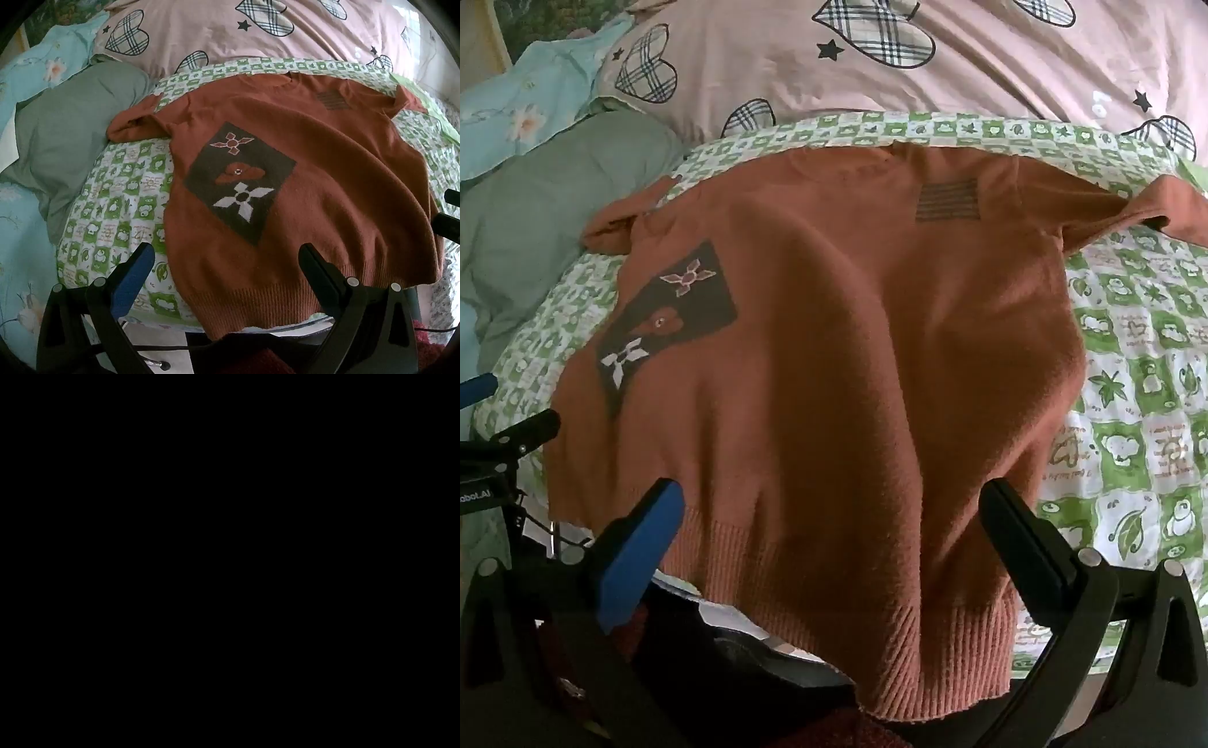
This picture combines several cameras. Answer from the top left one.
Of point <173, 208> and point <142, 56>, which lies nearer to the camera?
Answer:
Point <173, 208>, it seems.
How far would I have to move to get from point <216, 232> to the green-checked sheet at <115, 201> in a straight line?
Answer:
Somewhere around 20.9 cm.
What is the distance between the camera and the green-checked sheet at <115, 201>?
Answer:
The green-checked sheet at <115, 201> sits about 27.8 cm away.
Compute the norm of the vector from point <173, 208> to point <119, 126>.
Answer:
Best guess: 31.5 cm.
What's the depth of point <216, 232> in this frame?
Answer:
It's about 20.2 cm away.
Which of point <119, 126> and point <263, 135> is at the front, depth-wise?
Answer:
Point <263, 135> is closer to the camera.
